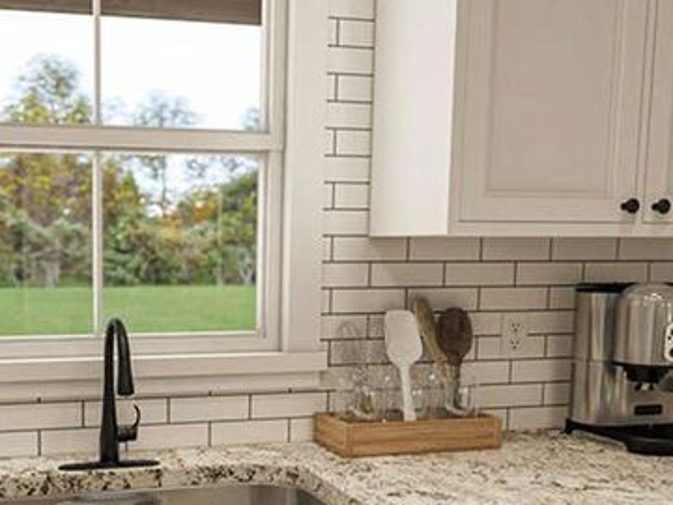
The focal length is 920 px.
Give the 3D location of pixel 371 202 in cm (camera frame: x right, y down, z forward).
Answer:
(7, -11, 228)

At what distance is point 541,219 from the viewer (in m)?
2.07

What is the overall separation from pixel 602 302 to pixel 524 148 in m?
0.52

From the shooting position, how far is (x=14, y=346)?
1.99m

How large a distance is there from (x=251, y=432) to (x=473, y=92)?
898mm

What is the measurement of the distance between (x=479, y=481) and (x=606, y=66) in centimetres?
90

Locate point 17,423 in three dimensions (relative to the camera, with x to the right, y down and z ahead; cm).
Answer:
(-71, 38, 195)

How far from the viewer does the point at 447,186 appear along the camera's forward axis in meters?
1.98

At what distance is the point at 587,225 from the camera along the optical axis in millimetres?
2115

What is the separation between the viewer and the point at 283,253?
2.20m

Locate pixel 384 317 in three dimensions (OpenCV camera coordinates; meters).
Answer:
(0.11, 0.16, 2.28)

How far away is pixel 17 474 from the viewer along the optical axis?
1819 mm

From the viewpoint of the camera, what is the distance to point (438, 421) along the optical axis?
7.17 ft

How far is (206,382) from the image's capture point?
2.13 meters

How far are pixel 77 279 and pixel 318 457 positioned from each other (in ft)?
2.24

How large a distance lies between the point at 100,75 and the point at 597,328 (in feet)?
4.34

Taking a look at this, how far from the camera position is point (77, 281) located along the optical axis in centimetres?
207

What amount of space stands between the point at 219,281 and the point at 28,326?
47cm
